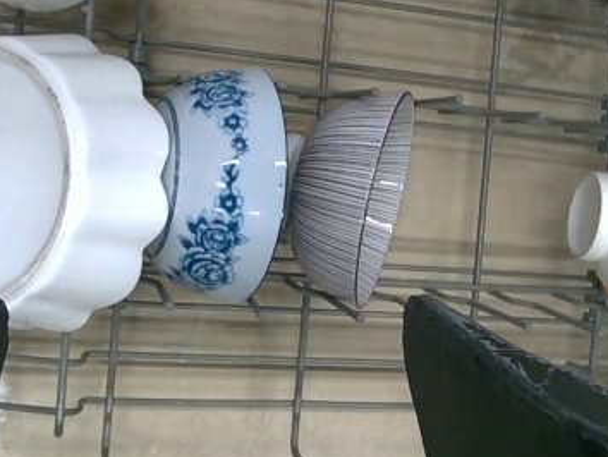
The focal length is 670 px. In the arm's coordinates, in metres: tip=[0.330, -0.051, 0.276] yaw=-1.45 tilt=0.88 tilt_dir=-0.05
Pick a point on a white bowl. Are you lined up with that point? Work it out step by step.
White bowl: pixel (23, 191)
Spot straight below the gripper: (147, 263)
Error right in the image ≈ -0.052 m
Error up in the image ≈ 0.030 m
Image right, in the arm's axes = (cos(yaw), sin(yaw)) = (cos(-1.45), sin(-1.45)) = (0.121, -0.993)
Image up, in the arm's axes = (-sin(yaw), cos(yaw)) = (0.993, 0.121)
Move = error right · image right + error up · image up = -0.052 · (0.121, -0.993) + 0.030 · (0.993, 0.121) = (0.023, 0.055) m
Target = tip + move = (0.330, -0.051) + (0.023, 0.055) = (0.353, 0.004) m
Distance to move = √(0.023² + 0.055²) = 0.060 m
Lined up (within 0.02 m)? 0.060 ≥ 0.02, so no
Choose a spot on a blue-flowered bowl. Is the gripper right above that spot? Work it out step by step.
Blue-flowered bowl: pixel (225, 170)
Spot straight below the gripper: (147, 263)
Error right in the image ≈ 0.029 m
Error up in the image ≈ 0.040 m
Image right, in the arm's axes = (cos(yaw), sin(yaw)) = (cos(-1.45), sin(-1.45)) = (0.121, -0.993)
Image up, in the arm's axes = (-sin(yaw), cos(yaw)) = (0.993, 0.121)
Move = error right · image right + error up · image up = 0.029 · (0.121, -0.993) + 0.040 · (0.993, 0.121) = (0.043, -0.024) m
Target = tip + move = (0.330, -0.051) + (0.043, -0.024) = (0.373, -0.075) m
Distance to move = √(0.043² + (-0.024)²) = 0.049 m
Lined up (within 0.02 m)? 0.049 ≥ 0.02, so no
